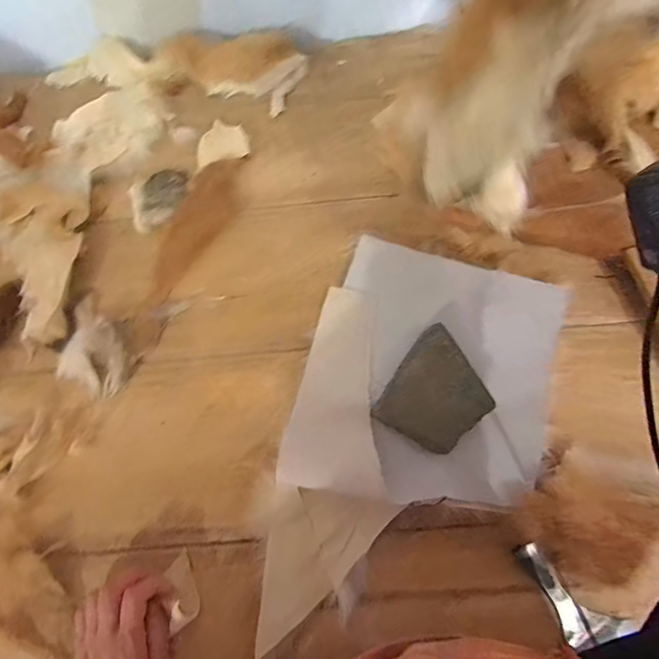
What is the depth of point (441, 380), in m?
0.442
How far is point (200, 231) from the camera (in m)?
0.549
